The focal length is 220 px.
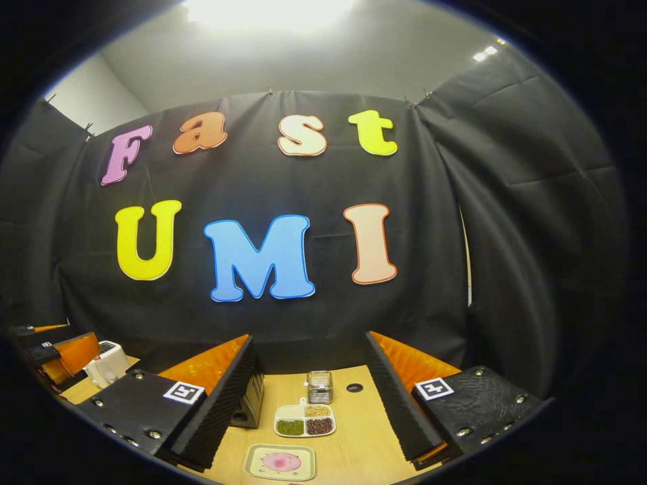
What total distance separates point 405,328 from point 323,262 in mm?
428

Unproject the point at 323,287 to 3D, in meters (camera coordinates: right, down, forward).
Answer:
(0.002, 0.162, 0.678)

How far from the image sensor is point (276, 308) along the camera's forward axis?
2.120ft

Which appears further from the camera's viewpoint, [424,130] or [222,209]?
[424,130]

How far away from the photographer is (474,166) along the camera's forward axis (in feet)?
2.02

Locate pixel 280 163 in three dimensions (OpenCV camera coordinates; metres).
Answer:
(-0.145, -0.317, 0.703)

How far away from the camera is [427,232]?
738mm

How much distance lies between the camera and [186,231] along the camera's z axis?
613mm

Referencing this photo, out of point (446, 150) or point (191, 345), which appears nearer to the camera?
point (191, 345)

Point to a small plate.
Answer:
(280,463)

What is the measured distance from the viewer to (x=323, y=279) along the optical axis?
680 millimetres

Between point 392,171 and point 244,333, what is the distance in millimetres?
852

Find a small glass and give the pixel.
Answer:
(318, 387)

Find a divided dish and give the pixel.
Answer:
(304,422)

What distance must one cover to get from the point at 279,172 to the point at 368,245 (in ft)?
1.36

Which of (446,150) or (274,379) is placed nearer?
(274,379)

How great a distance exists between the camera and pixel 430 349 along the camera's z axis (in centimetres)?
67.7

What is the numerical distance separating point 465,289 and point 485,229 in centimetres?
26.8

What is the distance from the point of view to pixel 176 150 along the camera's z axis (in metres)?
0.62

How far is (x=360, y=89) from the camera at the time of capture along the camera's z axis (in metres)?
0.87
